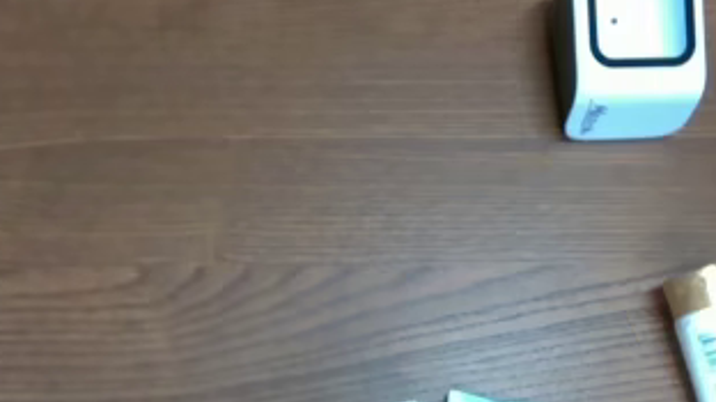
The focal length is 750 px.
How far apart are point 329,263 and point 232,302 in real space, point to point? That's roughly 6.5cm.
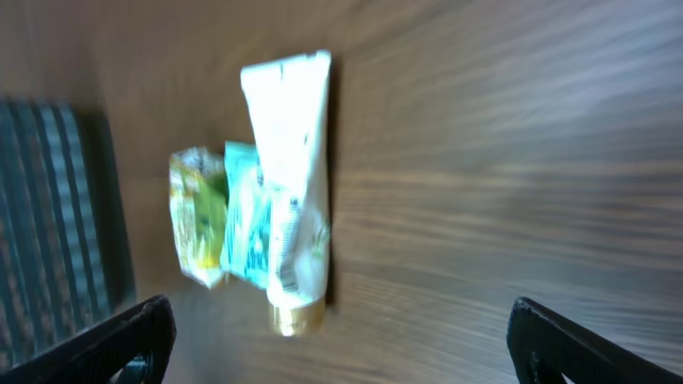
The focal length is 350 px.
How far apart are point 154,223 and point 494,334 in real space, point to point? That's roughly 45.7cm.
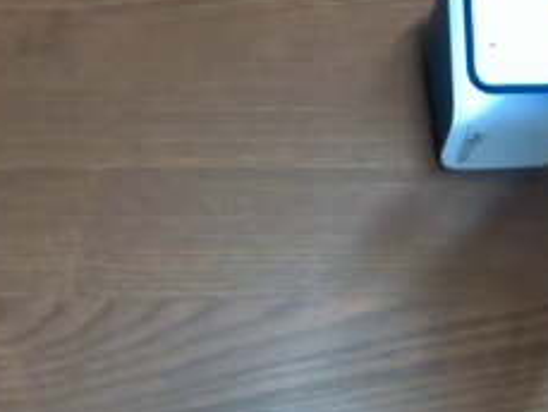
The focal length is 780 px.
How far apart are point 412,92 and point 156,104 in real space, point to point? That's roughly 17.7cm.
